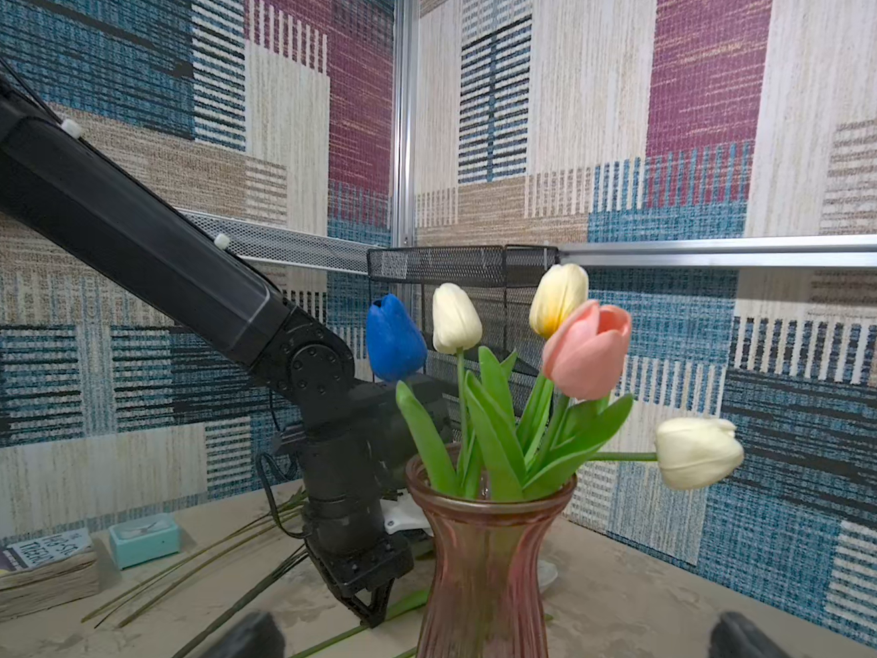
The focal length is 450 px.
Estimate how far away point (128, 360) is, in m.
0.647
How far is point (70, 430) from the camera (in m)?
0.611
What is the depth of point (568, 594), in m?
0.522
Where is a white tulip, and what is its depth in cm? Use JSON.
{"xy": [699, 451], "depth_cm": 24.5}
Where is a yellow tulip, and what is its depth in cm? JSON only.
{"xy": [565, 284], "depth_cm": 26.9}
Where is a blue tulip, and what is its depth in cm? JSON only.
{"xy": [388, 354], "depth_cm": 25.9}
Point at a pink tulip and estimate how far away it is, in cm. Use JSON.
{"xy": [583, 354], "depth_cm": 17.9}
